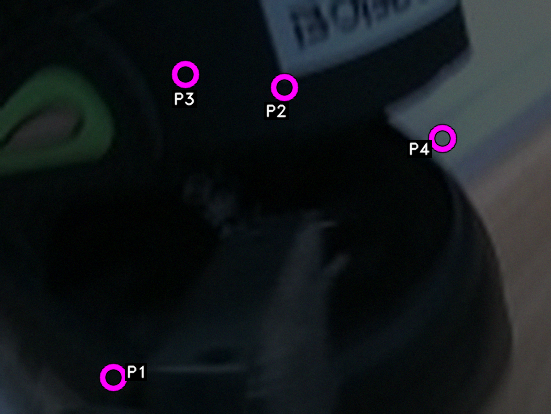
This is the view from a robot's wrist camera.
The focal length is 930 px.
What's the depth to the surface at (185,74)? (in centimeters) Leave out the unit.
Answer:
12.7
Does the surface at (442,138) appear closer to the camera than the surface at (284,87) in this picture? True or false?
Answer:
False.
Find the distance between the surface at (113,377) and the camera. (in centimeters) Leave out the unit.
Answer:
11.1
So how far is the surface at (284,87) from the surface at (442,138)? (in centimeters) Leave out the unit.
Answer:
7.6
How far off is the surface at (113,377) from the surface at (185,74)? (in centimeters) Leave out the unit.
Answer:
4.1
